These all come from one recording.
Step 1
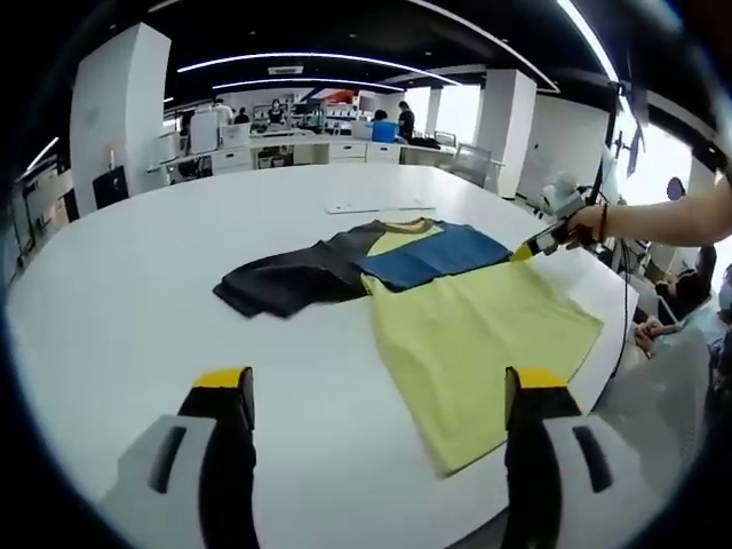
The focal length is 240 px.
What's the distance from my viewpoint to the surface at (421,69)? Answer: 165.6 inches
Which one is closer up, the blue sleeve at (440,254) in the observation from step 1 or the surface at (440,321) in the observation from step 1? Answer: the surface at (440,321) in the observation from step 1
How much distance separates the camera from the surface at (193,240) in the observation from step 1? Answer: 14.8 inches
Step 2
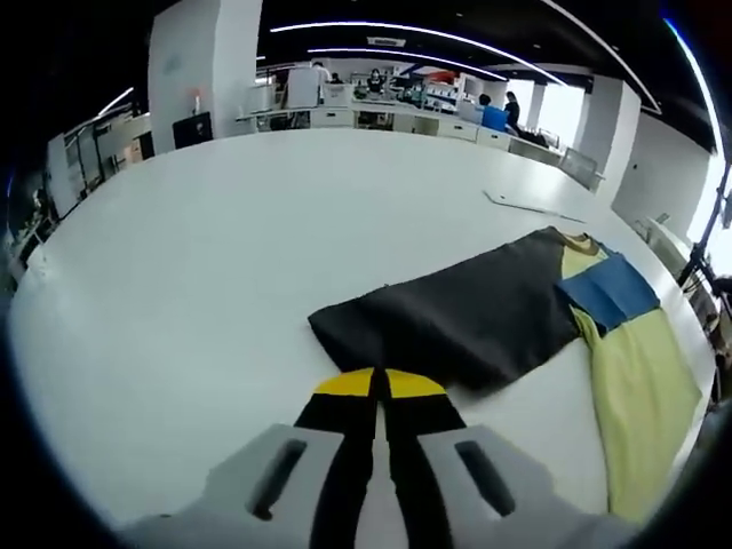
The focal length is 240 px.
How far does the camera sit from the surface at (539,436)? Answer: 4.2 inches
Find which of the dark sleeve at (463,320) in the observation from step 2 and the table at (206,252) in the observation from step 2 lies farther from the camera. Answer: the table
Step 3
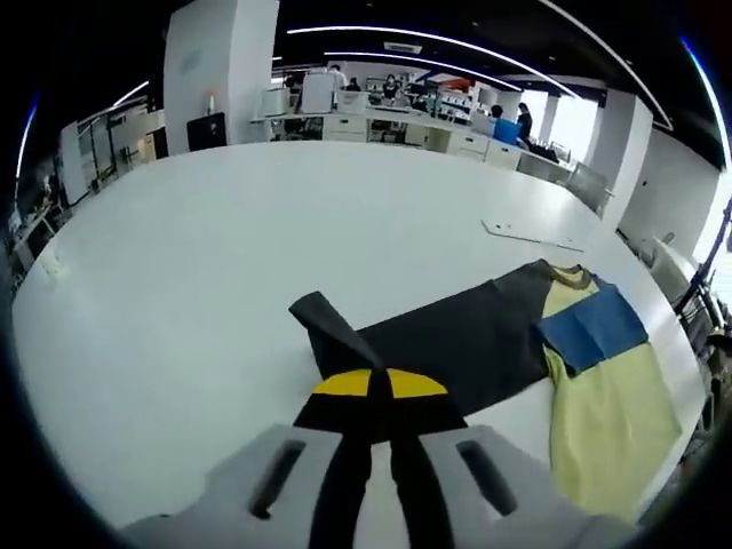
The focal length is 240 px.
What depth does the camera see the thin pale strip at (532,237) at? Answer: 16.3 inches
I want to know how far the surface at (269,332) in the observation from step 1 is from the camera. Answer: 9.3 inches
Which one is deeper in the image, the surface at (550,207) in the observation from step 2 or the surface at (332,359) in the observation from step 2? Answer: the surface at (550,207) in the observation from step 2
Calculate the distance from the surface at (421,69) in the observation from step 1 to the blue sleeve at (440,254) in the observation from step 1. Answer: 243.4 inches
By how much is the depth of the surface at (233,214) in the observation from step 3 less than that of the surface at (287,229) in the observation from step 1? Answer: 2.7 inches
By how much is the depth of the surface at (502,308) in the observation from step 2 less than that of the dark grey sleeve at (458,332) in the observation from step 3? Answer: 1.4 inches
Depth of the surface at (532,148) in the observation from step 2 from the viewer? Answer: 86.8 inches
